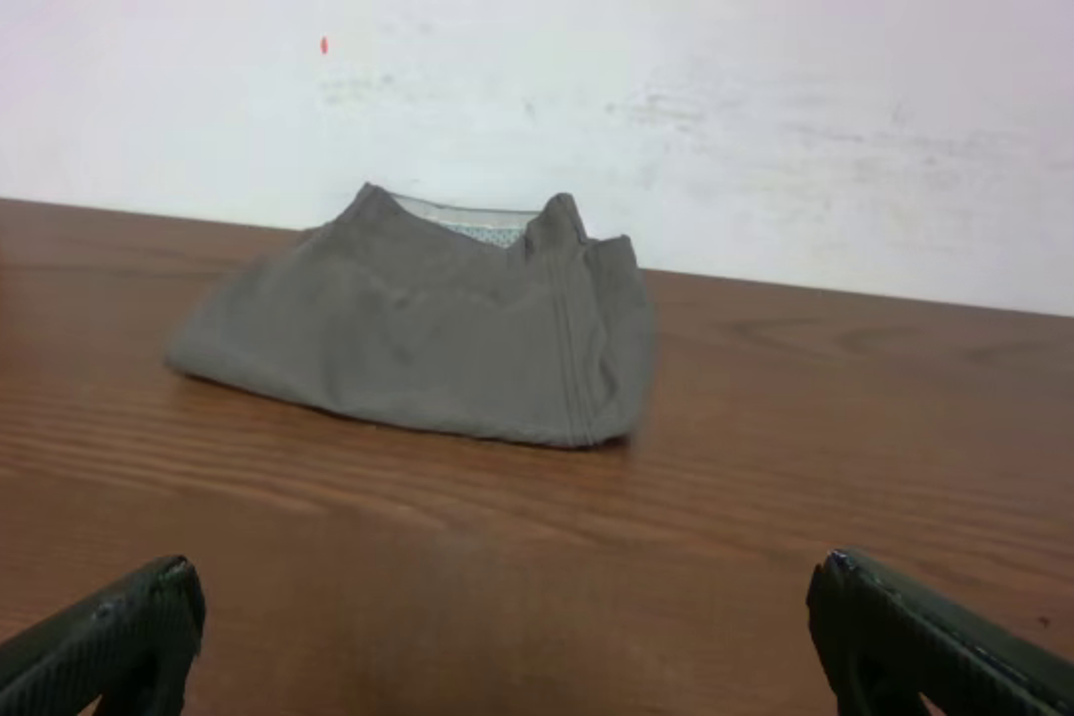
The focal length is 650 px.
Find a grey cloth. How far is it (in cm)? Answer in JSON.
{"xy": [398, 325], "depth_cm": 44.2}
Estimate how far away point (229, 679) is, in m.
0.24
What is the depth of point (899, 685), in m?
0.08
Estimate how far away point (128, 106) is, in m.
0.55
